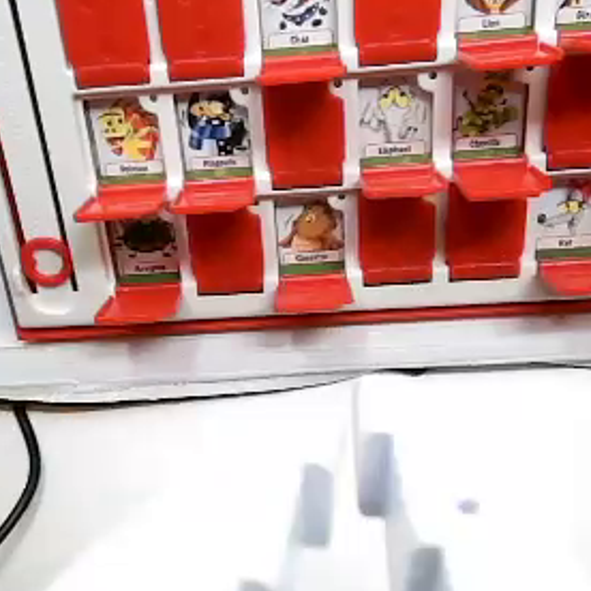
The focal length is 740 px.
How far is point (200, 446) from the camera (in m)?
0.296
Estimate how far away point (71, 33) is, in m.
0.248
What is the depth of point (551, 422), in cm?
28.8
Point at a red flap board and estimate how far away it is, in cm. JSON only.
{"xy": [101, 9], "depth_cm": 24.4}
